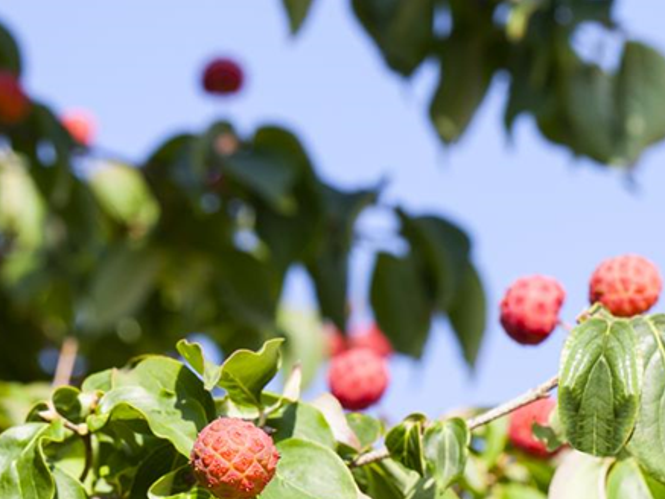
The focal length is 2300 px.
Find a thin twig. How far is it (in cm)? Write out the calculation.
Location: (474, 419)
Edges: (352, 464), (556, 387)
Size in pixels = sqrt((556 - 352)^2 + (464 - 387)^2) = 218 px
Real size: about 5.7 cm
Depth = focal length * real size / size in pixels = 2300 * 5.7 / 218 = 60.1 cm
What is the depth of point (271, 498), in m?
0.573
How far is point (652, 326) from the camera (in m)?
0.598
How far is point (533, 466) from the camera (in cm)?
76.8
